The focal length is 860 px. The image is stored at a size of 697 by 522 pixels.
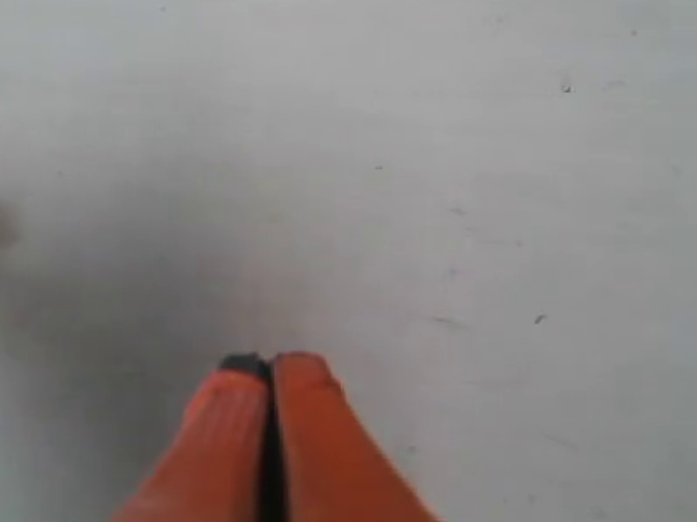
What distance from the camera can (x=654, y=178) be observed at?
33.6cm

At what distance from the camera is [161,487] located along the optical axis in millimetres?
83

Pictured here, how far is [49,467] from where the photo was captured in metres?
0.307

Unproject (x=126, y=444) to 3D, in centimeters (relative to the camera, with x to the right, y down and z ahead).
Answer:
(-7.9, 6.5, 31.0)

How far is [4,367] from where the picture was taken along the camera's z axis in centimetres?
31.1

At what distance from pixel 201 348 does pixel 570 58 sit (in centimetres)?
18.1

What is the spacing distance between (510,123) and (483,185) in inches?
1.09

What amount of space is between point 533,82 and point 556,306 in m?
0.087

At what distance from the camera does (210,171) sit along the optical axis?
1.074ft

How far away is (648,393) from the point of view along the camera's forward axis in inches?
12.69

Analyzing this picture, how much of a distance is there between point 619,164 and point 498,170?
0.045 m

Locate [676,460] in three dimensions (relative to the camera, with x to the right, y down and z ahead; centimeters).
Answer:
(11.3, 6.8, 31.9)

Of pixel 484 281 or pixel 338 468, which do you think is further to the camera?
pixel 484 281

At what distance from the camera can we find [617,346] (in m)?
0.325

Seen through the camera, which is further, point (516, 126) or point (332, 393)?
point (516, 126)

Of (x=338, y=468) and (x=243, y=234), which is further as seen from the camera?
(x=243, y=234)

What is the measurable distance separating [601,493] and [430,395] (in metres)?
0.066

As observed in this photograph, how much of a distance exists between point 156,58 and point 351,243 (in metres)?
0.108

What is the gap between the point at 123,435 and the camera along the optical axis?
1.017ft

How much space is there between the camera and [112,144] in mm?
327

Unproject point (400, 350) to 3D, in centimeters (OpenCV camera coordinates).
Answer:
(1.9, 3.2, 32.0)
